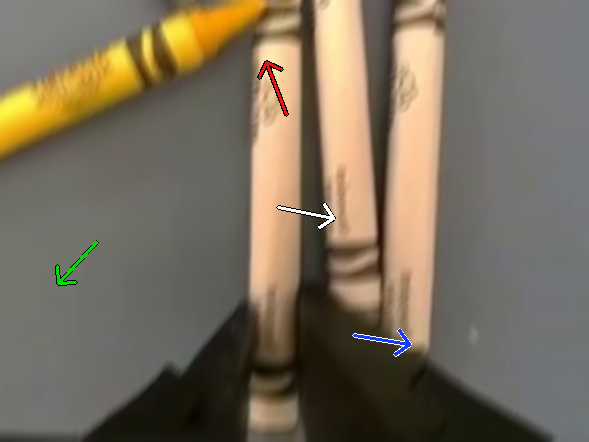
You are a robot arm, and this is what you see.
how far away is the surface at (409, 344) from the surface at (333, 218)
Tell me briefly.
Roughly 1.0 inches.
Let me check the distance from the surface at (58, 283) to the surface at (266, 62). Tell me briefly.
About 2.1 inches.
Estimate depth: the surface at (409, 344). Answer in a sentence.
The surface at (409, 344) sits about 4.2 inches away.
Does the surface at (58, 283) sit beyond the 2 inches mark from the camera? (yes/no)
Yes.
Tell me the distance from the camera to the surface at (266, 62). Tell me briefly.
4.0 inches from the camera.
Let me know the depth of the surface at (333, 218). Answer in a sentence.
The surface at (333, 218) sits about 4.1 inches away.
